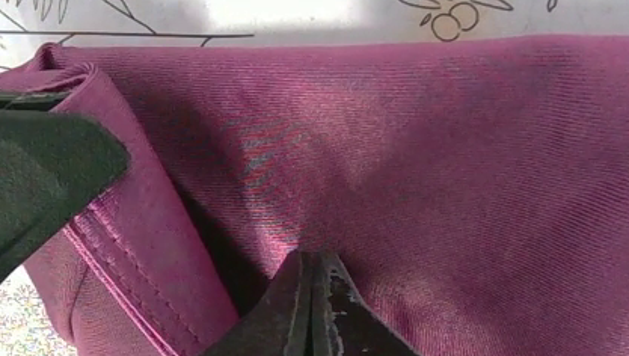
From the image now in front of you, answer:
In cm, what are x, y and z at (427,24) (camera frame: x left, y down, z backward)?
(-2.0, -2.7, -11.7)

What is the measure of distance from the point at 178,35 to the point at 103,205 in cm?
4.3

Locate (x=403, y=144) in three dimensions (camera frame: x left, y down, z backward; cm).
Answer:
(-1.7, -0.6, -12.2)

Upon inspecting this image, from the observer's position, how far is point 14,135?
0.367 ft

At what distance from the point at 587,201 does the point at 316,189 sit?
2.06 inches

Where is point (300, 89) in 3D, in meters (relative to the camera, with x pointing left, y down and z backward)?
(0.003, -0.017, -0.127)

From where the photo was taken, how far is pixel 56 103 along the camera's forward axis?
0.122 metres

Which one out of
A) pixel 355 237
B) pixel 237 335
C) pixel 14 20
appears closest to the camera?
pixel 237 335

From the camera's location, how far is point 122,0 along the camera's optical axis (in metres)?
0.148

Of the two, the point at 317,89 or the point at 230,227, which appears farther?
the point at 230,227

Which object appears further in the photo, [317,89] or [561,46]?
[317,89]

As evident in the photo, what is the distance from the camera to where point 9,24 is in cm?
16.9

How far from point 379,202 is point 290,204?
2.0cm

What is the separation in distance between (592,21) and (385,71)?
3.5 cm

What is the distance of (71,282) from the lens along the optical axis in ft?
0.553

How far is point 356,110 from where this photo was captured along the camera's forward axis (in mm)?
124

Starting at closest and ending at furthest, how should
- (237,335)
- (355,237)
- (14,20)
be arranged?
1. (237,335)
2. (355,237)
3. (14,20)

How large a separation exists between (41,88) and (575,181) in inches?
4.02

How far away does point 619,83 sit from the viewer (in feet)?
0.334

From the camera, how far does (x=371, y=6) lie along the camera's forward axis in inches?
4.74

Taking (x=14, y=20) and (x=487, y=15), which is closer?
(x=487, y=15)

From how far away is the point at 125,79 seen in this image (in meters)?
0.145

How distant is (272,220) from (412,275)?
3.3 cm
